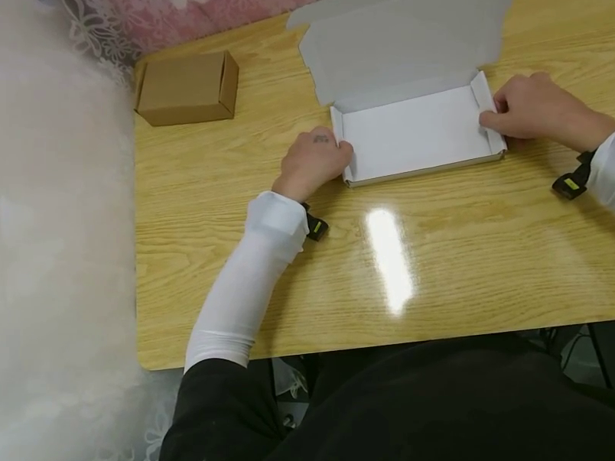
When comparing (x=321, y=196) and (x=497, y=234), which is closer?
(x=497, y=234)

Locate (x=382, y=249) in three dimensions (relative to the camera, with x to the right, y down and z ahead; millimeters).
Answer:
(98, 27, 481)

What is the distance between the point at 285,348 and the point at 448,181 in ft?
1.07

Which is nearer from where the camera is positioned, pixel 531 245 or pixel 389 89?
pixel 531 245

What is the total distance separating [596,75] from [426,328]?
0.42 metres

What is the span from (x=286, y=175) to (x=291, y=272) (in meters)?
0.15

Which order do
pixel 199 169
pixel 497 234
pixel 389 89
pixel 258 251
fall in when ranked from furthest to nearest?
pixel 199 169, pixel 389 89, pixel 497 234, pixel 258 251

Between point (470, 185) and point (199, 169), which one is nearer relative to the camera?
point (470, 185)

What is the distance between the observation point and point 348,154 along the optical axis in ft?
1.57

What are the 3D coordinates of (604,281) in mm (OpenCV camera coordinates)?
(337, 64, 405)

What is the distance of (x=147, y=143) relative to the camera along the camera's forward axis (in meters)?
0.63

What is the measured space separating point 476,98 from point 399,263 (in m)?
0.27

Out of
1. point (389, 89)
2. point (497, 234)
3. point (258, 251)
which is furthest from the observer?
point (389, 89)

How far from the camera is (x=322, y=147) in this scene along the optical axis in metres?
0.45

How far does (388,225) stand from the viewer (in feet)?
1.59

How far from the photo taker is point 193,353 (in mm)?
393

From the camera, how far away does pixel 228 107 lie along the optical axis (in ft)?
1.92

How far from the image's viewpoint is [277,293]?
0.51m

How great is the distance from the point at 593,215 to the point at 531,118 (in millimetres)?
156

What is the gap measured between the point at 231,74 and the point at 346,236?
343 millimetres

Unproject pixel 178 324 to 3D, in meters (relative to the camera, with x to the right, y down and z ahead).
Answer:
(-0.184, 0.149, 0.533)

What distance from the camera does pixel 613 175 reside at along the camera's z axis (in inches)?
13.27

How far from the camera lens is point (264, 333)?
49.8 cm
